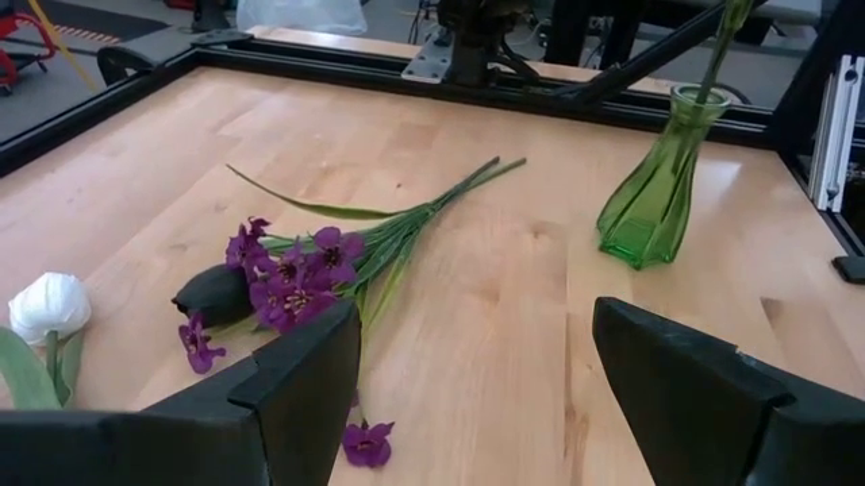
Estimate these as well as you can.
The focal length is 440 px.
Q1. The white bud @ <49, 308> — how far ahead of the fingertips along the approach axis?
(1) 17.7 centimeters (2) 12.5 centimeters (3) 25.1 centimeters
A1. (2) 12.5 centimeters

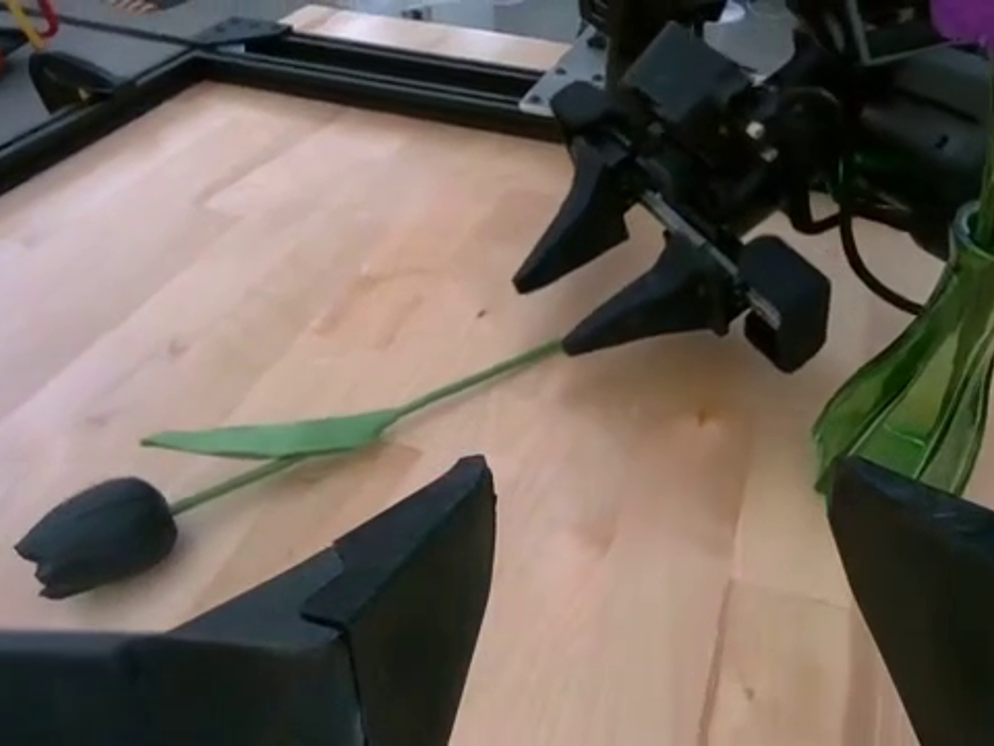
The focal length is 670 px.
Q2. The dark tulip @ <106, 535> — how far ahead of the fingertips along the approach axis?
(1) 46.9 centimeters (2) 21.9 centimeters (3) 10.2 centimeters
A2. (3) 10.2 centimeters

